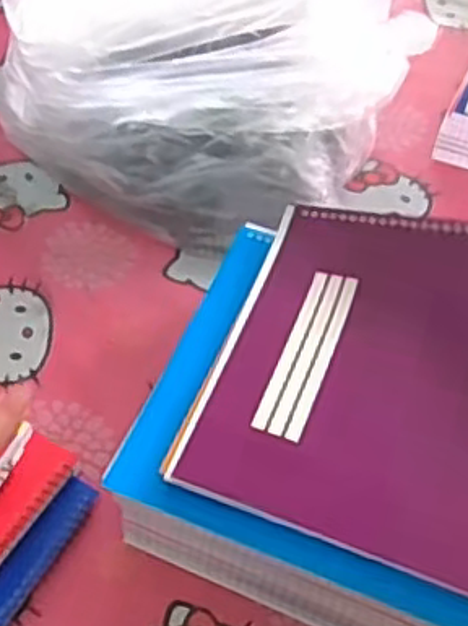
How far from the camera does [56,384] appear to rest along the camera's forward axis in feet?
1.91

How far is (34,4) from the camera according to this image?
0.61 metres

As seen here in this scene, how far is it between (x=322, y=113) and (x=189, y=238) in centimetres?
12.9

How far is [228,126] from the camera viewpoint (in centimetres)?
63.4

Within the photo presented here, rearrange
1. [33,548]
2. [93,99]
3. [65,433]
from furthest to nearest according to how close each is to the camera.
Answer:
[93,99], [65,433], [33,548]

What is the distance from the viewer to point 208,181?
0.64 m

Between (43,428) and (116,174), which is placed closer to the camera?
(43,428)

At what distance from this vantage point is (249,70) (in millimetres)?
622

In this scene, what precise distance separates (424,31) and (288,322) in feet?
1.31

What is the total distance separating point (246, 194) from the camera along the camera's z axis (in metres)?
0.64

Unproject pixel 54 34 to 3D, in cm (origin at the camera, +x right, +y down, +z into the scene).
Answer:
(-12.0, -18.5, 58.7)

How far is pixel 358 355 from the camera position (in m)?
0.51

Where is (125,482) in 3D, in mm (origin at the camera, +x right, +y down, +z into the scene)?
(-58, 90, 478)

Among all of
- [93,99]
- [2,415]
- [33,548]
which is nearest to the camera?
[2,415]

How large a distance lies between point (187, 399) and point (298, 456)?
69 millimetres

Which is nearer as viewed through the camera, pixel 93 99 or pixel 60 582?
pixel 60 582

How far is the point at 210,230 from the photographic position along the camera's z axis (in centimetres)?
64.1

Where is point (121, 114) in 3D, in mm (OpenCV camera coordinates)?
(-81, -141, 632)

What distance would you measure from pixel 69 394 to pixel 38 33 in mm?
241

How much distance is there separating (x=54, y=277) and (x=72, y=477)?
169 mm

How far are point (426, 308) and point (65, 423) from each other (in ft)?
0.76

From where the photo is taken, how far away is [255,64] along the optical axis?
2.038 ft

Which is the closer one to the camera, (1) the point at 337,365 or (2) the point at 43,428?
(1) the point at 337,365
